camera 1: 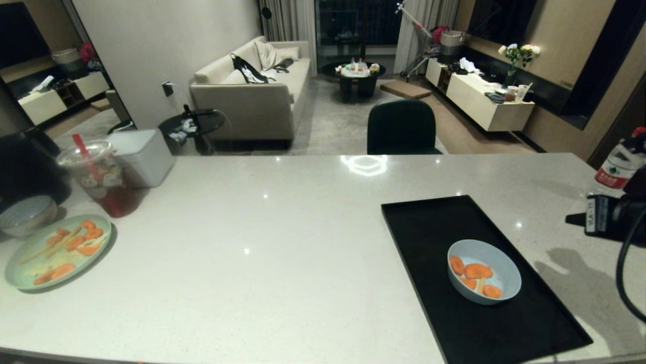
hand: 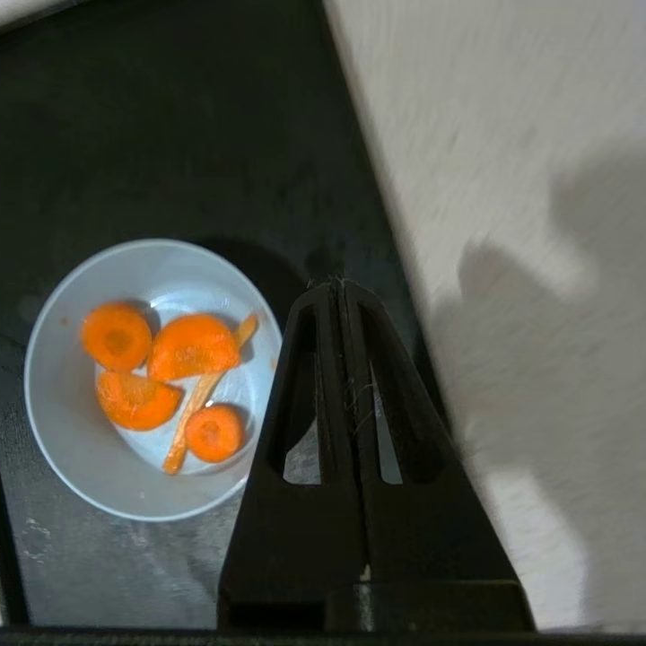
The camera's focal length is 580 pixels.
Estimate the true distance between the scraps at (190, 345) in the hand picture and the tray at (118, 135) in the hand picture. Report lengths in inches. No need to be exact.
~5 inches
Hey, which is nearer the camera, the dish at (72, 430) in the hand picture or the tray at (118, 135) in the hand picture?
The dish
